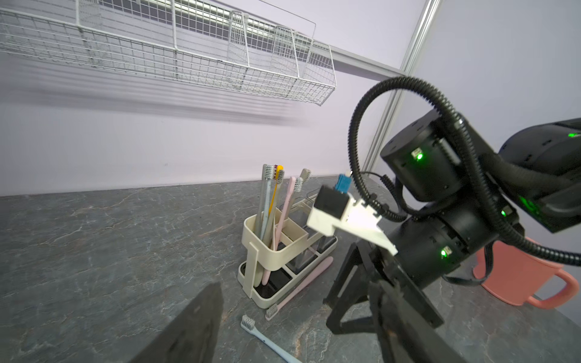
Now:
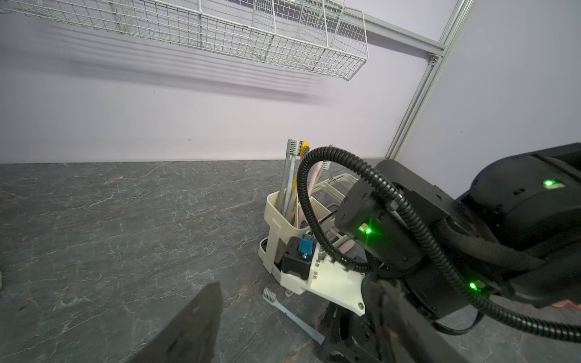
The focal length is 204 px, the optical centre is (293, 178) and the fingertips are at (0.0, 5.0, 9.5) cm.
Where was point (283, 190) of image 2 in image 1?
[260, 212]
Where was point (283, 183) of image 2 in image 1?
[260, 206]
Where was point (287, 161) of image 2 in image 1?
[263, 185]
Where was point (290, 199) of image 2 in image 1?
[267, 221]
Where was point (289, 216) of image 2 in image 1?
[266, 239]
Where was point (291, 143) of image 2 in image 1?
[266, 168]
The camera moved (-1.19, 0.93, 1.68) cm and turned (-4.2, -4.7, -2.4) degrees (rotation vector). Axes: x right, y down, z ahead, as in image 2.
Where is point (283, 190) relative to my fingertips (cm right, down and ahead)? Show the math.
In image 1: (260, 212)
Lens distortion: small
Without the rotation = (260, 212) rotated by (4.2, 4.7, 2.4) degrees = (276, 195)
Disparity in x = 276 - 283 = -7 px, too small to triangulate
Estimated depth ~ 31.6 cm
Right of the camera ~ -1.4 cm
Down from the camera ~ 1.6 cm
Offset = (right, down, depth) - fingertips = (-1.4, 1.6, 31.6) - (0.0, 5.0, 9.5) = (-1.4, -3.4, 22.1) cm
Between the fingers? no
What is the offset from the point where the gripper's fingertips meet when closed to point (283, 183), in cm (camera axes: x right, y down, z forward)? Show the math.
In image 1: (260, 206)
Lens distortion: small
Without the rotation = (260, 206) rotated by (4.2, 4.7, 2.4) degrees = (276, 190)
Disparity in x = 276 - 283 = -7 px, too small to triangulate
Estimated depth ~ 31.5 cm
Right of the camera ~ -1.4 cm
Down from the camera ~ 0.6 cm
Offset = (right, down, depth) - fingertips = (-1.4, 0.6, 31.5) - (0.0, 5.0, 9.5) = (-1.4, -4.4, 22.0) cm
Between the fingers? no
